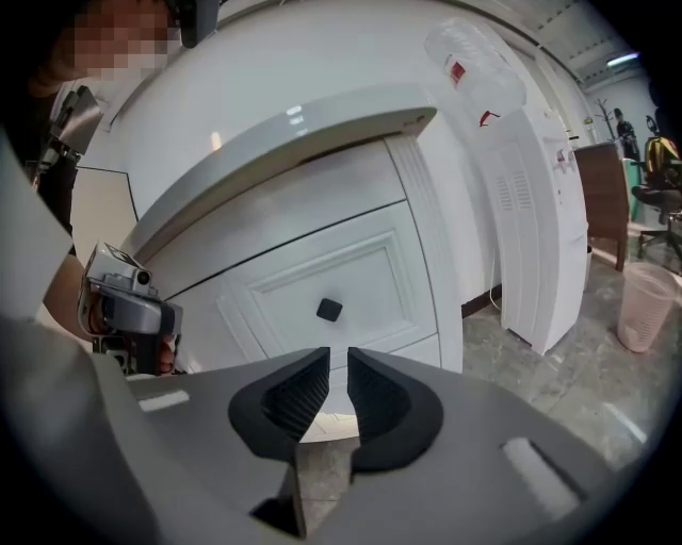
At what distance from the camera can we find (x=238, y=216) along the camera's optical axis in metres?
0.207

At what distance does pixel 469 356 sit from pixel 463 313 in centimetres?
26.0

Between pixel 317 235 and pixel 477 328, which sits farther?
pixel 477 328

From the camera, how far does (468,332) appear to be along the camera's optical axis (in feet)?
2.260

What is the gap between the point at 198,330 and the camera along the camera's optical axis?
24.5 cm

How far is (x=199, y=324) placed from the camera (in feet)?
0.792

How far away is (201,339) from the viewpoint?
0.816 ft

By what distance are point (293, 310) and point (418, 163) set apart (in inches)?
11.30

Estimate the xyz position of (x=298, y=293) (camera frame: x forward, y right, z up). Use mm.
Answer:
(234, -55, -36)

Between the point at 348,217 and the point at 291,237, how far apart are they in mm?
83

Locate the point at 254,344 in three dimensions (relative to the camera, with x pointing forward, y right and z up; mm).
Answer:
(246, -140, -130)

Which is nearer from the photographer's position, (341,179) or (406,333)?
(341,179)

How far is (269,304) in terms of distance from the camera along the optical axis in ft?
0.766

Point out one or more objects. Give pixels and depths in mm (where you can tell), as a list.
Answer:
- pink bin (645, 303)
- small black square knob (328, 310): 221 mm

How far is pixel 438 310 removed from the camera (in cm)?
23.3

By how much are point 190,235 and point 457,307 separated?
0.464 meters

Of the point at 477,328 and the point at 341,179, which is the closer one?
the point at 341,179

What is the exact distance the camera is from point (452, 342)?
24.7 centimetres
